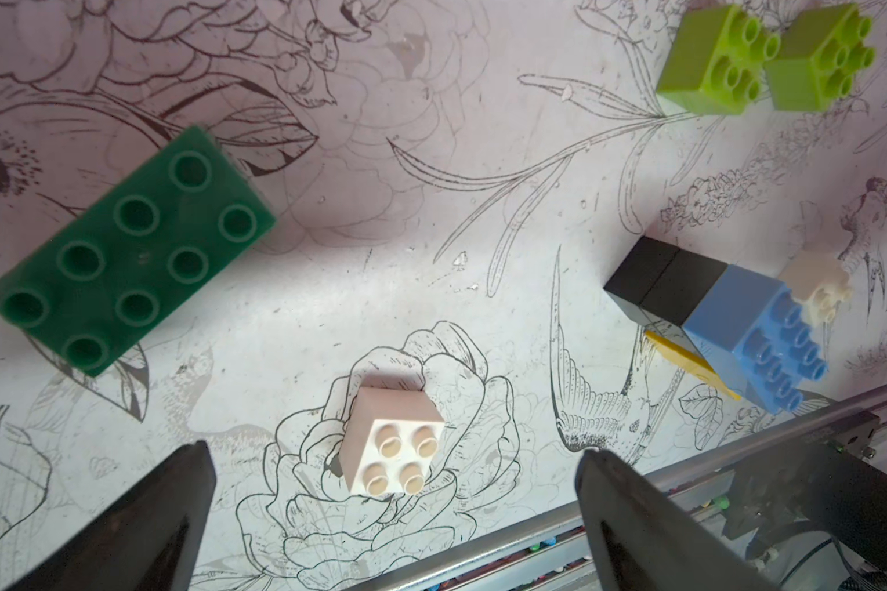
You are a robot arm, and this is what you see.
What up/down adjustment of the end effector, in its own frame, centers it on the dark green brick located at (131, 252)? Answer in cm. You'd move 4.4 cm up.
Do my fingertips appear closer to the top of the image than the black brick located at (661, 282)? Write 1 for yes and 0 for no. 0.
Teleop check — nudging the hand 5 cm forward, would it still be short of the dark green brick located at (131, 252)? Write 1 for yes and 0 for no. 0
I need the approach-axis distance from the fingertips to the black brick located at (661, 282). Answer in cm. Looks like 8.8 cm.
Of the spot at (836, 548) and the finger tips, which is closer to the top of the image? The finger tips are closer to the top edge than the spot at (836, 548).
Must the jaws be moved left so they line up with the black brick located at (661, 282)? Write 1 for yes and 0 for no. 0
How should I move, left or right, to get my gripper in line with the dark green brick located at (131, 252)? The dark green brick located at (131, 252)? left.
